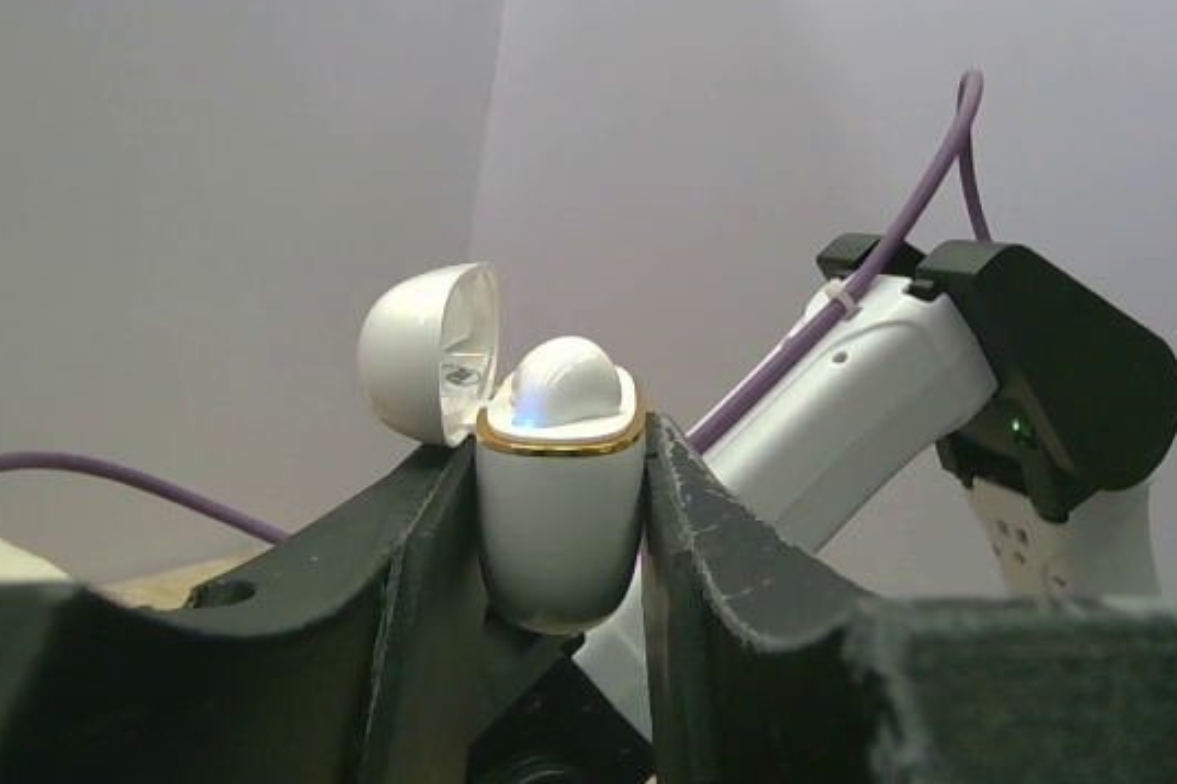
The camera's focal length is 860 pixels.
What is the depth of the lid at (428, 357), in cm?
11.2
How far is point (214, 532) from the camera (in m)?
0.830
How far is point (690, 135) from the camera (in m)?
0.915
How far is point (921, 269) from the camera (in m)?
0.307
